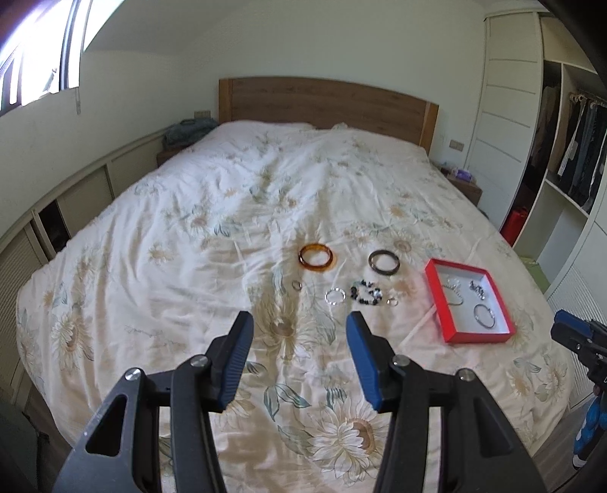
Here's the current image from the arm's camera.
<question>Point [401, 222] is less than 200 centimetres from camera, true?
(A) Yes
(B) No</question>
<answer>A</answer>
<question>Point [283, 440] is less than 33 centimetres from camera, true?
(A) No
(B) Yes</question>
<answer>B</answer>
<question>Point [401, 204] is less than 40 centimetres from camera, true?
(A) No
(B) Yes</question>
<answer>A</answer>
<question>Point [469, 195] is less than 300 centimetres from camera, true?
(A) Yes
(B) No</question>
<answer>A</answer>
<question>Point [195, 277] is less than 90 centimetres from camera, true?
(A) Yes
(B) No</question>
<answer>A</answer>
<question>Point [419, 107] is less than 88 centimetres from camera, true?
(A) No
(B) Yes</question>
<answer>A</answer>
